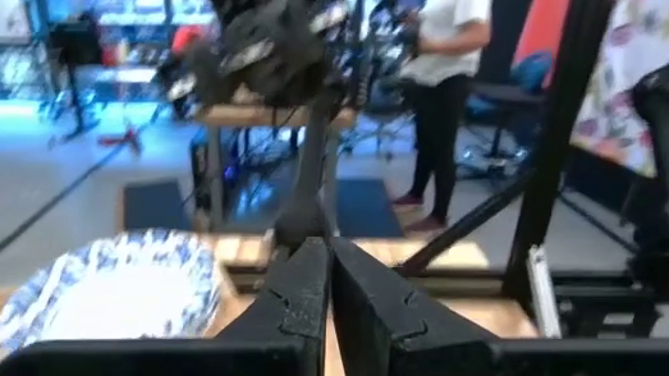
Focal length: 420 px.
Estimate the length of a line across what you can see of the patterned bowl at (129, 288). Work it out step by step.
True span ≈ 18.8 cm
Edge pixels: (10, 297), (219, 278)
Span in pixels = √((219 − 10)² + (297 − 278)²) = 210 px
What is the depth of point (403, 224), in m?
2.76
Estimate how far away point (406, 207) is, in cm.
299.9
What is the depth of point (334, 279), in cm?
8.9
